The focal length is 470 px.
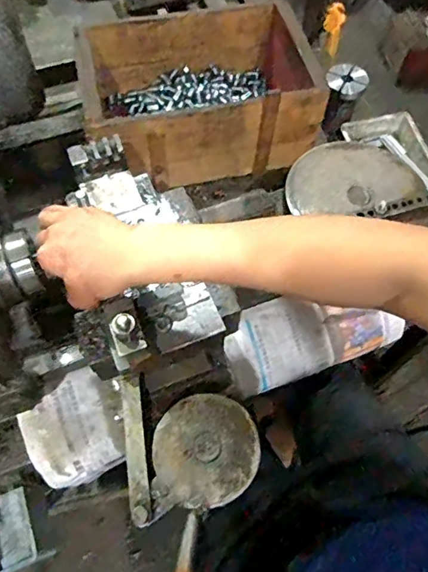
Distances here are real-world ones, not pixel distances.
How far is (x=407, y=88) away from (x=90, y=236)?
2416 millimetres

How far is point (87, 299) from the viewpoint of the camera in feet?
1.359

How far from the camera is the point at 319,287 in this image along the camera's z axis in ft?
1.159

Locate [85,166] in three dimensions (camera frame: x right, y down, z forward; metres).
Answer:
(-0.163, -0.151, 0.595)

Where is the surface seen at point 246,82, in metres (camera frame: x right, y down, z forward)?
(0.061, -0.384, 0.892)

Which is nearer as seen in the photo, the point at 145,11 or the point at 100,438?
the point at 100,438

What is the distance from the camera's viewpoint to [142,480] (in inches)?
16.55

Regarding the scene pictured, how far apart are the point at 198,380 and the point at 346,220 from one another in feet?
0.762

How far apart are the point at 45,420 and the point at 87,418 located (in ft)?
0.174

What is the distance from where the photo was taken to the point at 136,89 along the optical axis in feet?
2.852

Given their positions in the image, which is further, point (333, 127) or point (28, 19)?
point (28, 19)

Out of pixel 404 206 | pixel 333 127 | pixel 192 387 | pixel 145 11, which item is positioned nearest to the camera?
pixel 192 387

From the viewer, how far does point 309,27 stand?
98.0cm

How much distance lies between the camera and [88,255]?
38.7 cm

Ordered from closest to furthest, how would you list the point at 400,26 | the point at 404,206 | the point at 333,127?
the point at 404,206, the point at 333,127, the point at 400,26

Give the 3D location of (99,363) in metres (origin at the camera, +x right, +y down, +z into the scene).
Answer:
(-0.129, 0.087, 0.523)

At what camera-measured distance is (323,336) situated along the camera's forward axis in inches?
26.11

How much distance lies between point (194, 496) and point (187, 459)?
0.105 ft

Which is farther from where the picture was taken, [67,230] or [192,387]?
[192,387]

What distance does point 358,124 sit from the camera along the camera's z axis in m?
0.841

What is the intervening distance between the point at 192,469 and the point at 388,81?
95.17 inches

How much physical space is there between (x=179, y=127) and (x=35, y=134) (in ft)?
1.141

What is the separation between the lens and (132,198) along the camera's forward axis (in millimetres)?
601
